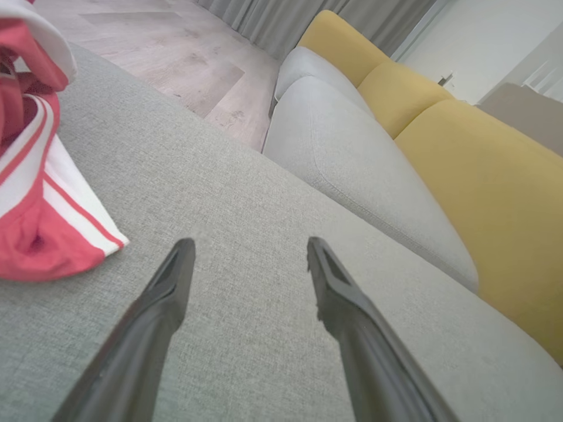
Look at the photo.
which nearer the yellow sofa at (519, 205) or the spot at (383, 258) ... The spot at (383, 258).
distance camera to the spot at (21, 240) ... 112 millimetres.
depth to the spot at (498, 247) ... 807 millimetres.
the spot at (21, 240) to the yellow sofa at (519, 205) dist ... 1045 millimetres.
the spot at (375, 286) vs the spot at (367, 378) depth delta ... 225 millimetres.
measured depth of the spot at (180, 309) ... 80 millimetres.
